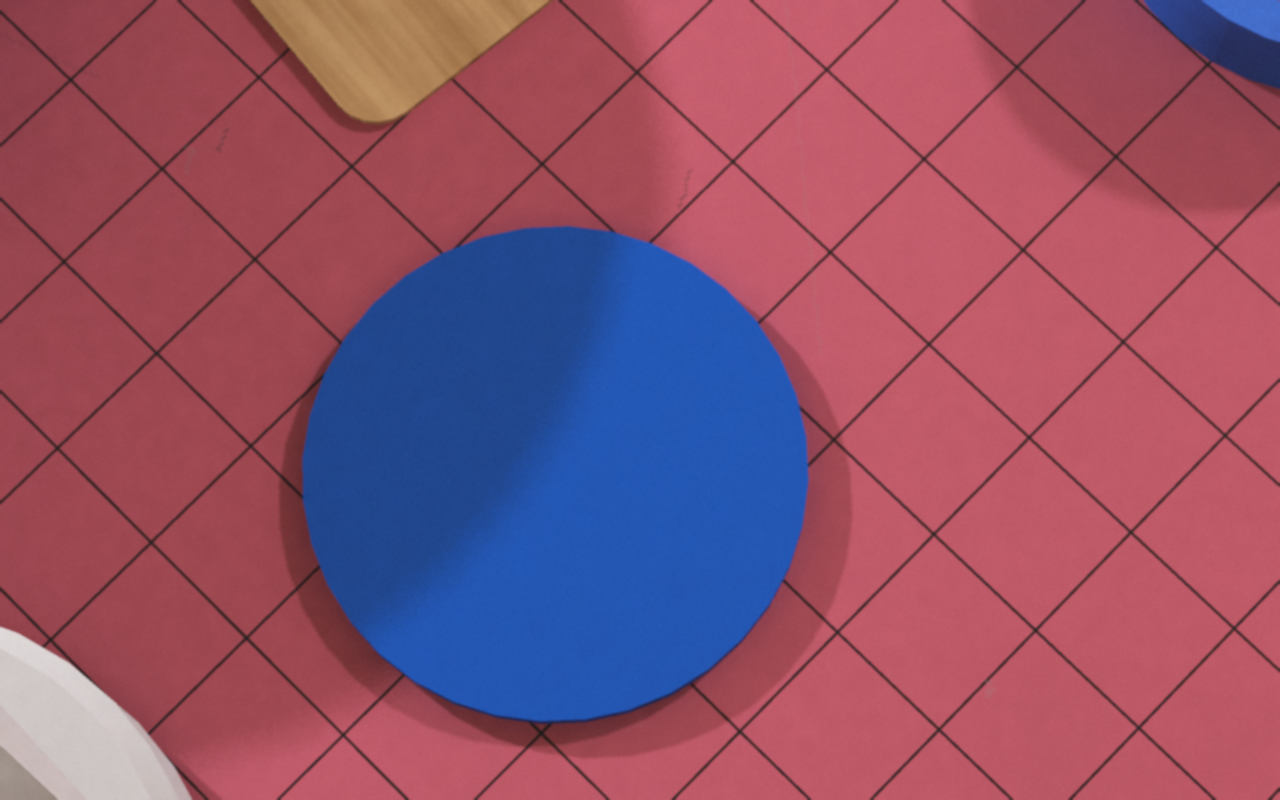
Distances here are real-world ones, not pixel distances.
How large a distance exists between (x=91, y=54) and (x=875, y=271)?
6.34 inches

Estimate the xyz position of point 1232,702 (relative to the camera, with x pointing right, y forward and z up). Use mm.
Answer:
(111, 642, -57)

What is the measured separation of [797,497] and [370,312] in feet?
0.29

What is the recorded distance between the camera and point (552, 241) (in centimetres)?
66.2

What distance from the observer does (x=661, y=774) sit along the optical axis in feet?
2.10

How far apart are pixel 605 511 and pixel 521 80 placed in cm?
8.9

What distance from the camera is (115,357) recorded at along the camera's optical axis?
2.177ft

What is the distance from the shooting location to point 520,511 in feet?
2.13

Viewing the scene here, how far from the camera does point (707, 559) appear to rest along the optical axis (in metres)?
0.65

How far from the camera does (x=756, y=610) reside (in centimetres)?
64.4

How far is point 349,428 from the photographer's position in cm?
65.5

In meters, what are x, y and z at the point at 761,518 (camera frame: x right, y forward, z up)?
(0.023, 0.649, -0.022)

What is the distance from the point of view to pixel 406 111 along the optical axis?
67.2 cm

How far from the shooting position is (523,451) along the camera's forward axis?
2.142 ft

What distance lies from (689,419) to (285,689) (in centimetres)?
9.2

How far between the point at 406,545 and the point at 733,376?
7.0 centimetres

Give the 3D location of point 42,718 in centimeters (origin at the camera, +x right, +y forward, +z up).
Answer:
(-10.7, 61.2, -5.7)

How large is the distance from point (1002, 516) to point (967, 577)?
14mm
